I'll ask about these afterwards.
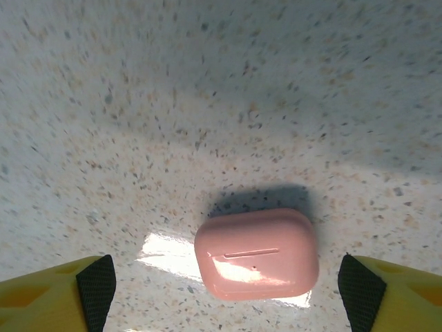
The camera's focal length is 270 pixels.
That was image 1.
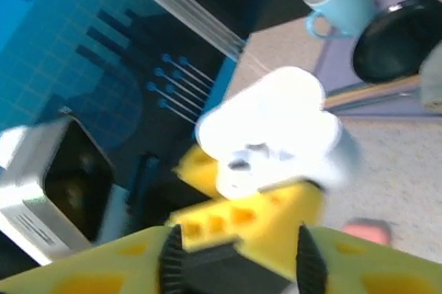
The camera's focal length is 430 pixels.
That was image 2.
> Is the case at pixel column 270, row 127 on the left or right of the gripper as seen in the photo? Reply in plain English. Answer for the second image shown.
Going by the photo, right.
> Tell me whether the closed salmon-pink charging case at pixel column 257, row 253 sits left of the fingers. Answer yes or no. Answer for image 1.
No.
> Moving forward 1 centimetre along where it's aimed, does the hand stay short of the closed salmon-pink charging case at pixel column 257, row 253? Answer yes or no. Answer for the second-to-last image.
Yes.
